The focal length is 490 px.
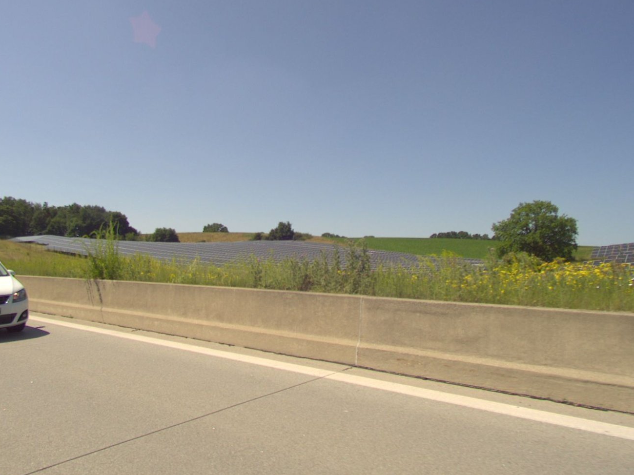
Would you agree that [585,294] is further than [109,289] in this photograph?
No

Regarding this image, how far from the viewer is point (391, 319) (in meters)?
6.27

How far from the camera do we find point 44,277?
1301 cm

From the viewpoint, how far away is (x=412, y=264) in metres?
8.47

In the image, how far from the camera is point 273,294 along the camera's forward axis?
751cm

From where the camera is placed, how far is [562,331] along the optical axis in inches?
204

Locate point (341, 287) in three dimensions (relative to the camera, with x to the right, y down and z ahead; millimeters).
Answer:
(352, 739, 7361)

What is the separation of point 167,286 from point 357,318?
433 cm

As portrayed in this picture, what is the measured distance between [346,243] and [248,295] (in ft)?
7.16

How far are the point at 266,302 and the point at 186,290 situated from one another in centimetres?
205

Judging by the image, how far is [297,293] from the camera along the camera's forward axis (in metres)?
7.36

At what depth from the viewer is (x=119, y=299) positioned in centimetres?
1009

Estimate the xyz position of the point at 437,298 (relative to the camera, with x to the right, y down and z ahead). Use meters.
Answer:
(1.55, 0.77, 6.48)

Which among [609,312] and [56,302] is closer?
[609,312]

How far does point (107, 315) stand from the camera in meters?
10.2

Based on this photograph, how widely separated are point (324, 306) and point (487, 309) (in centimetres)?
223

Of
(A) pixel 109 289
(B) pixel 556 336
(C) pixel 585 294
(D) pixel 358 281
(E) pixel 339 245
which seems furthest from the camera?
(A) pixel 109 289

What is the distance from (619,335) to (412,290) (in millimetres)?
2647

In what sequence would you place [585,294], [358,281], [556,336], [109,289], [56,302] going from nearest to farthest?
[556,336]
[585,294]
[358,281]
[109,289]
[56,302]

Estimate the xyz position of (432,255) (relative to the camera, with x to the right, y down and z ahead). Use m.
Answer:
(2.14, 0.34, 9.35)

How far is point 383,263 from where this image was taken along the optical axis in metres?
8.37

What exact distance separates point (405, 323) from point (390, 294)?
37.5 inches

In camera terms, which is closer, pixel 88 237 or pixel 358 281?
pixel 358 281
